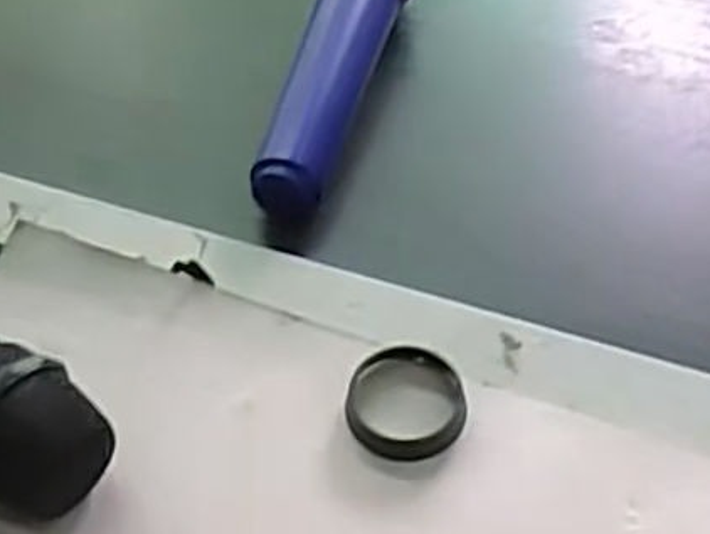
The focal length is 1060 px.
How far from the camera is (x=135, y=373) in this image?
0.391 meters

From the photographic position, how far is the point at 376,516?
34.9 centimetres

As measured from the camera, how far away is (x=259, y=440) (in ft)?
1.219

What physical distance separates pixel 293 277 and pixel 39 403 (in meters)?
0.123

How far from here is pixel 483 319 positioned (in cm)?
41.5

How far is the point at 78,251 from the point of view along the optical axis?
0.434 meters

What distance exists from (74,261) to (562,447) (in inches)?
8.15

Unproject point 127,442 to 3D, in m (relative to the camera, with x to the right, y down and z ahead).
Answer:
(-0.080, 0.061, 0.370)

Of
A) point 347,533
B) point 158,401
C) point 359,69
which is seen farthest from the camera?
point 359,69

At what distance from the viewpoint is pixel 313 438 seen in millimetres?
372

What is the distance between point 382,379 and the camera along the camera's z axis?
0.382 m

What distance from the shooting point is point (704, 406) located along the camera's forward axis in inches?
15.10

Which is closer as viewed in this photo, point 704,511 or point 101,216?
point 704,511

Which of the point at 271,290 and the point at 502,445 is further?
the point at 271,290

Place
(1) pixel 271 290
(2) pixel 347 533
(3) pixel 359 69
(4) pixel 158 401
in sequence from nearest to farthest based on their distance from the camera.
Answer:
(2) pixel 347 533, (4) pixel 158 401, (1) pixel 271 290, (3) pixel 359 69

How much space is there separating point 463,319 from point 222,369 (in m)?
0.096

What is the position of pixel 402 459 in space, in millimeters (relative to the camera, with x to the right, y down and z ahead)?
(17, 67, 364)

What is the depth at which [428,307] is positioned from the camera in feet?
1.380

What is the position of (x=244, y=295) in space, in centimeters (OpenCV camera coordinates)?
(-4.4, 1.2, 42.2)

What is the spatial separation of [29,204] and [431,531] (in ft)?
0.776

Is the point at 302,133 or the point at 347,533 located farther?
the point at 302,133

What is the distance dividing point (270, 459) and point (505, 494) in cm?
8.2

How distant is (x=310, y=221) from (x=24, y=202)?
0.126m
